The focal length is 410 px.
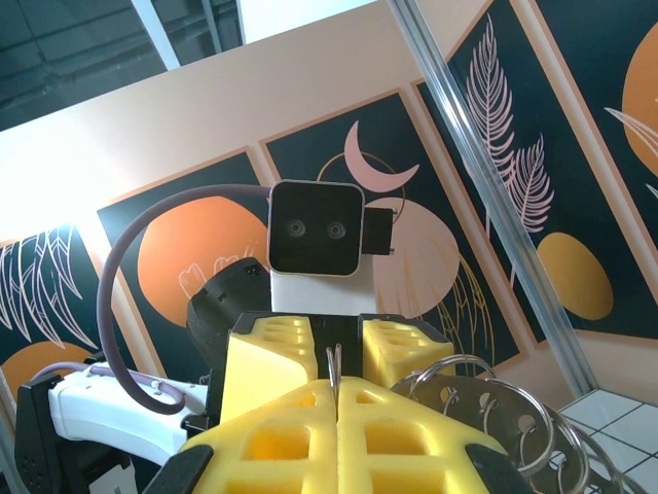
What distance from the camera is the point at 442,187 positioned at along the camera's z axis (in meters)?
0.86

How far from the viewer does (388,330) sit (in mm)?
150

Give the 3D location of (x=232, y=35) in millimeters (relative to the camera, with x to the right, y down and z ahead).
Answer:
(-632, -1422, 2662)

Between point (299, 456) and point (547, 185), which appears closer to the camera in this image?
point (299, 456)

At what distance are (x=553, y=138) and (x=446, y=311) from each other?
0.38m

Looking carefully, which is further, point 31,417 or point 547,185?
point 547,185

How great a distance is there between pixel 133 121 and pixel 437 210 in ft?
2.08

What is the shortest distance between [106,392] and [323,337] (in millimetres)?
274

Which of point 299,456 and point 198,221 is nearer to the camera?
point 299,456

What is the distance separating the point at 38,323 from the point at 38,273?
9.2 centimetres

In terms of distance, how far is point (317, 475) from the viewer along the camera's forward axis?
5.6 cm

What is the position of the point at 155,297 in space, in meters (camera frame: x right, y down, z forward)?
(-0.327, 0.088, 0.766)

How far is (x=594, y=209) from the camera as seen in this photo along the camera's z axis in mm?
648

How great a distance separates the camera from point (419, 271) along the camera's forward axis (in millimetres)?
838

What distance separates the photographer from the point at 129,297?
76.0cm

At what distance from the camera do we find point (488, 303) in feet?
2.78

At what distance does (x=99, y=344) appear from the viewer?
29.33 inches
